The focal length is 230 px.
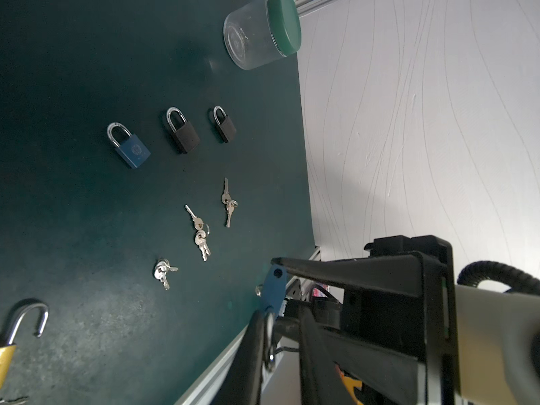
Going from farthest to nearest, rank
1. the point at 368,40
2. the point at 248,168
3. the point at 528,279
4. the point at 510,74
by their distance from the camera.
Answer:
the point at 368,40 > the point at 510,74 > the point at 248,168 > the point at 528,279

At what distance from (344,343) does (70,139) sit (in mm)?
252

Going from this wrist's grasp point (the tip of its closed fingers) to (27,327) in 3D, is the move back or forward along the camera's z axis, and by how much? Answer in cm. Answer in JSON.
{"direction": "forward", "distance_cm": 8.2}

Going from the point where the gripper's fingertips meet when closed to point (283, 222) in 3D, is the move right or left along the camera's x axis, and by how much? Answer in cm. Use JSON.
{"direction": "right", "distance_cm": 2.9}

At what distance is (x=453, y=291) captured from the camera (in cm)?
12.4

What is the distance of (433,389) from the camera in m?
0.108

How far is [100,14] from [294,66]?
1.735 ft

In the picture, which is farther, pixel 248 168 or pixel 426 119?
pixel 426 119

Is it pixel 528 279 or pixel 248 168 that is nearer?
pixel 528 279

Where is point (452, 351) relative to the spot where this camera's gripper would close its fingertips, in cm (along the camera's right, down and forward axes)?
(8.9, 2.3, 1.8)

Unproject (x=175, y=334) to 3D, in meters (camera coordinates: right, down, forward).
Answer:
(-0.113, 0.148, 0.285)

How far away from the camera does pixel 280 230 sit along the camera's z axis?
1.738ft

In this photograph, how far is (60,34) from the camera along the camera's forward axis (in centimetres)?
19.4

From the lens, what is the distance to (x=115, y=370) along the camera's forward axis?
22.8cm

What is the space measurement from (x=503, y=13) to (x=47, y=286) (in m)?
0.912

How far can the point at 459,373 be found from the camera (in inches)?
4.35

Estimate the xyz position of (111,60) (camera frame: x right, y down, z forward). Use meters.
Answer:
(-0.157, -0.132, 0.228)

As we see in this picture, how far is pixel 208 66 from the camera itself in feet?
1.130

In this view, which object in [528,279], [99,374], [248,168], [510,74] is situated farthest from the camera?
[510,74]

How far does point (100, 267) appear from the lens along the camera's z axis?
0.713 ft

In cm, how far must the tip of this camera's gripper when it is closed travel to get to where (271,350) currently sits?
1.5

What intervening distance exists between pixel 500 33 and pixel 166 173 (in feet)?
2.559

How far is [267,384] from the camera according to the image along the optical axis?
6.3 centimetres

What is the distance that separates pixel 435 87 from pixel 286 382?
0.761 metres

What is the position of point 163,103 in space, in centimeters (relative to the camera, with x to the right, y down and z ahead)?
(-12.8, -11.2, 27.7)

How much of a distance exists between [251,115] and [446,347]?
0.418 meters

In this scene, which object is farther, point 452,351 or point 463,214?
point 463,214
